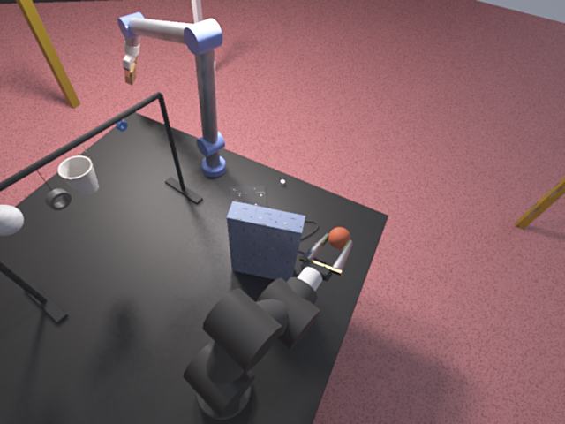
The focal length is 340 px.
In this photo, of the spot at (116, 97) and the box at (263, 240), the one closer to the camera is the box at (263, 240).
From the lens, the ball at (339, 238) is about 0.876 meters away.
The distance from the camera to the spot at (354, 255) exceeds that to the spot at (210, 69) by 0.187 meters.
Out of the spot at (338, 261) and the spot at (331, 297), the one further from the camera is the spot at (331, 297).
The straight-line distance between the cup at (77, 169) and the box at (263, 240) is 0.510 meters.
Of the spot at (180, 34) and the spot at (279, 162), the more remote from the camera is the spot at (279, 162).
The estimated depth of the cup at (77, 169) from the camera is 0.876 meters.
